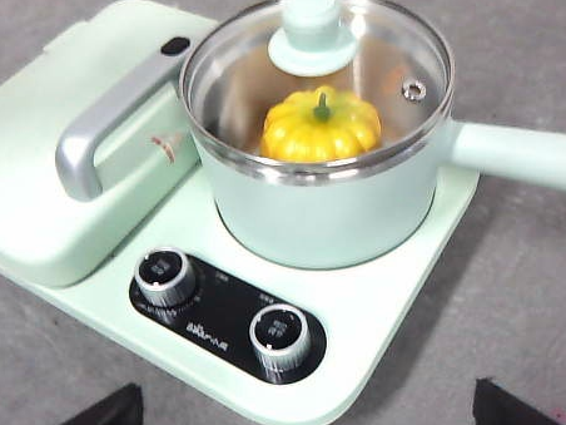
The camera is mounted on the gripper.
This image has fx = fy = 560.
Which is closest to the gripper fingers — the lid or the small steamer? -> the small steamer
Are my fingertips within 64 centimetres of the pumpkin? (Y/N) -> Y
